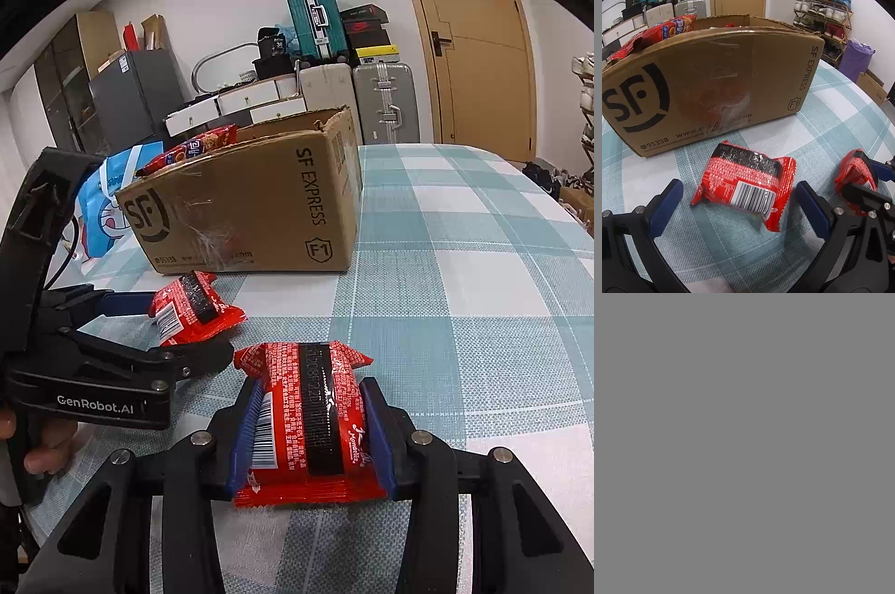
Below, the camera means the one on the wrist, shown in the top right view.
1. Quick one: pixel 751,91 nearer the lens than pixel 677,90?
No.
2. what depth is pixel 684,232 at
A rough figure will do. Reply in plain English.
I'd say 117 mm.
3. Estimate depth: the red snack pack located at 745,187. A rough figure will do. Reply in plain English.
Roughly 114 mm from the viewpoint.
4. Which is nearer to us in this shot, pixel 740,144 or pixel 626,85? Reply in plain English.
Pixel 626,85 is nearer the lens.
5. Can you tell how far the brown SF Express cardboard box located at 707,85 is from the camera? A rough figure will do. Reply in plain English.
Roughly 113 mm from the viewpoint.
6. In this image, is pixel 667,231 over 200 mm away from the camera?
No.
7. depth from camera for pixel 633,120
A rough figure will do. Reply in plain English.
Its depth is about 100 mm.
8. Distance from the brown SF Express cardboard box located at 707,85 to the red snack pack located at 745,187? A rough figure will do. Reply in plain English.
Estimated: 95 mm.
